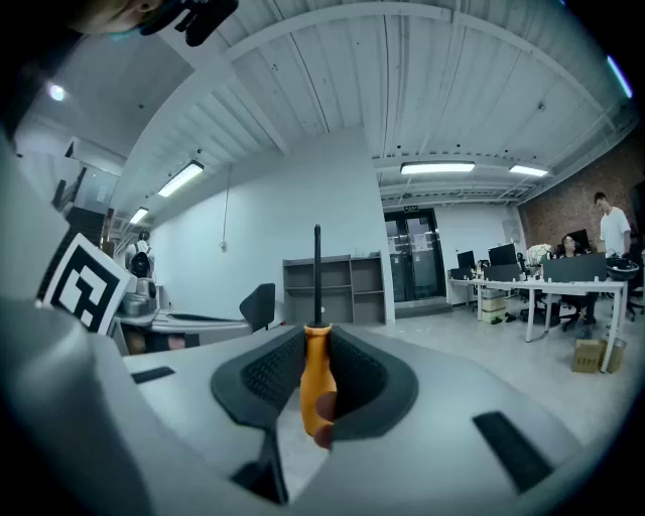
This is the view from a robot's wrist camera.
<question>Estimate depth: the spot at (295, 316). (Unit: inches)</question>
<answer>55.7 inches.</answer>
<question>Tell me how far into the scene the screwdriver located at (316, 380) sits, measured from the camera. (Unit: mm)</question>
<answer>97 millimetres.</answer>
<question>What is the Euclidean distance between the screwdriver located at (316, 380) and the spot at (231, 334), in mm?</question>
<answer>92 millimetres.</answer>
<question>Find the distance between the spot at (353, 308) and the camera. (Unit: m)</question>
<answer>1.173 metres.</answer>
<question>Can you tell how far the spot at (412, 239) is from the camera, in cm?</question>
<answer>362.7 centimetres.</answer>
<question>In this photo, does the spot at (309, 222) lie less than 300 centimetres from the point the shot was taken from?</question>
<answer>Yes.</answer>
